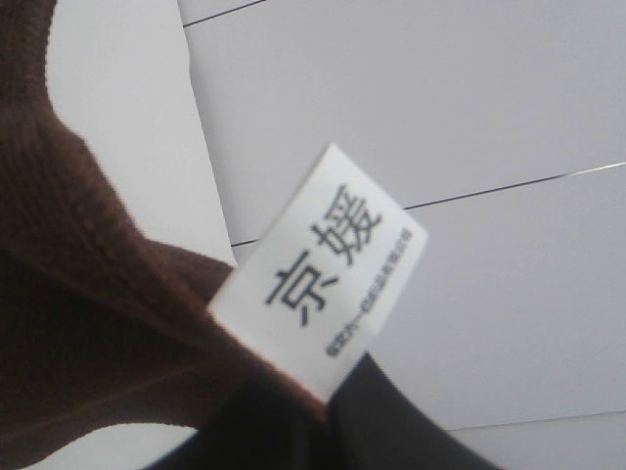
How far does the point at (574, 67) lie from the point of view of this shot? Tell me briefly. The estimated depth of the point at (574, 67) from the camera is 0.498 metres.
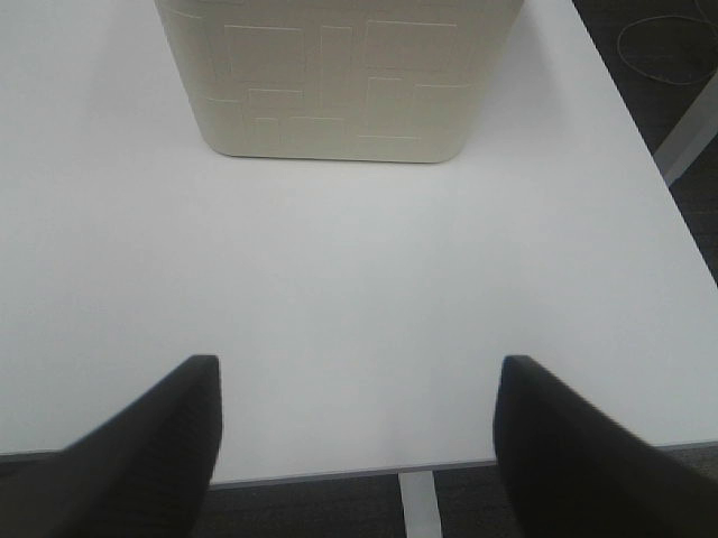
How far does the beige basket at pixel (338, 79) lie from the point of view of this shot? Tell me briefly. The estimated depth of the beige basket at pixel (338, 79) from the camera is 0.351 metres.
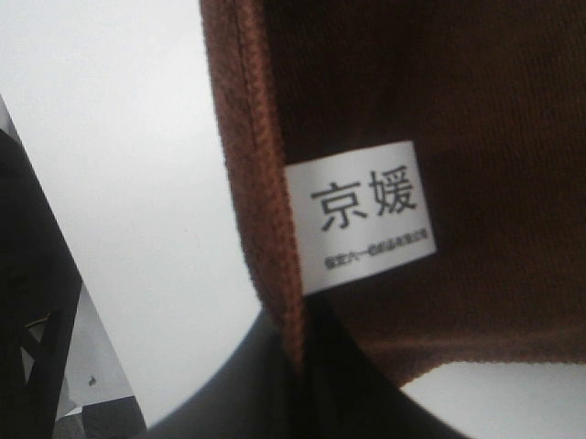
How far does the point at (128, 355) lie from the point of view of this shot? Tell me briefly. The estimated depth of the point at (128, 355) from the camera is 0.166 metres.
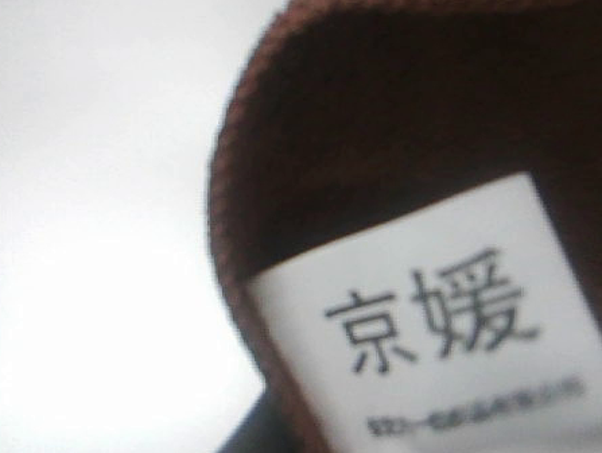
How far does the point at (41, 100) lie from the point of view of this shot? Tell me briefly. The estimated depth of the point at (41, 100) from the camera is 0.304 metres.
